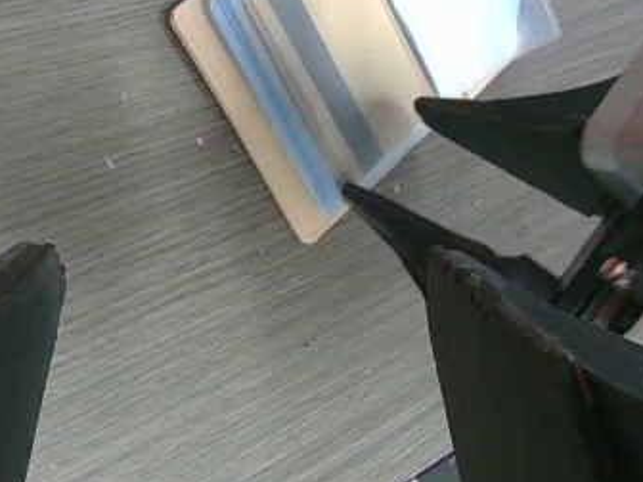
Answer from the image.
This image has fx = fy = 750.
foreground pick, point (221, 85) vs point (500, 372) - Point (500, 372).
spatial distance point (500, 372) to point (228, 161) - 18 centimetres.
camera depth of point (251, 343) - 29 centimetres.
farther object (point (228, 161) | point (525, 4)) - Point (525, 4).
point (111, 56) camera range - 24 centimetres.
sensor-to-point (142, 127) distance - 25 centimetres.
